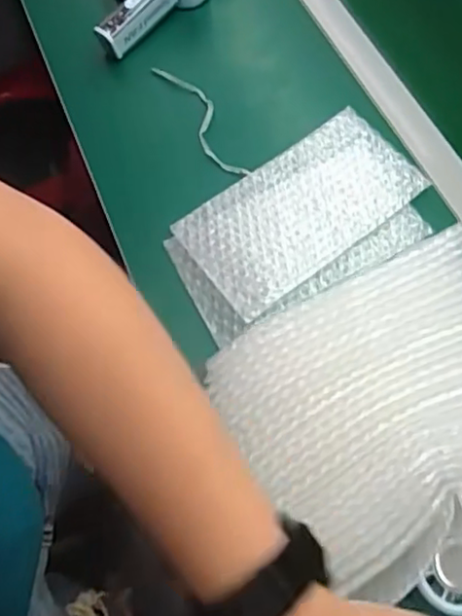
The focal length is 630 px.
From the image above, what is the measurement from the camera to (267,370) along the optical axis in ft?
1.39

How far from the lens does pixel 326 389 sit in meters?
0.41

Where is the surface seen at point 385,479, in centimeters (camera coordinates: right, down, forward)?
(9.4, 10.0, 38.5)

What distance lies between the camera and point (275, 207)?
0.59m

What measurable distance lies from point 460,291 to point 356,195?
0.19 meters

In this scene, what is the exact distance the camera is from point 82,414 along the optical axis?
11.02 inches

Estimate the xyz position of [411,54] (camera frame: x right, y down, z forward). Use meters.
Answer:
(0.407, -0.567, 1.321)

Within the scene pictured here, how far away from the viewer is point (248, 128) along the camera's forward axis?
69.5 centimetres

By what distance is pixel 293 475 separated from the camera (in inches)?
15.64

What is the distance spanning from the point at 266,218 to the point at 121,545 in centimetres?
59.0

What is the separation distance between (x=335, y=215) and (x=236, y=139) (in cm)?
17.3

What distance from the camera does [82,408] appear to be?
0.28m

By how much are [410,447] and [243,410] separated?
4.18 inches

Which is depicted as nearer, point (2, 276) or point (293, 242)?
point (2, 276)

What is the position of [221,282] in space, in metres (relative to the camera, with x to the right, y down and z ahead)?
(-0.006, -0.025, 0.572)

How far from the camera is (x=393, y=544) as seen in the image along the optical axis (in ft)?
1.24

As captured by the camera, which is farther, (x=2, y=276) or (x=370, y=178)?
(x=370, y=178)

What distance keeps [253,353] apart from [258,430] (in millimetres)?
51

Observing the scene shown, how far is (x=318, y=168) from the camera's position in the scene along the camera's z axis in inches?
23.83

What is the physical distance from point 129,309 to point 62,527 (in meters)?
0.77
